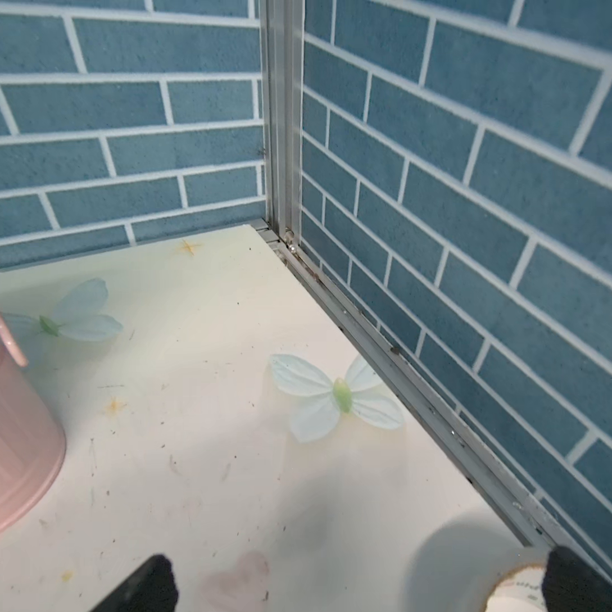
Q1. Tell the distance of the fingers tips to the tape roll near (477, 595).
A1. 12 cm

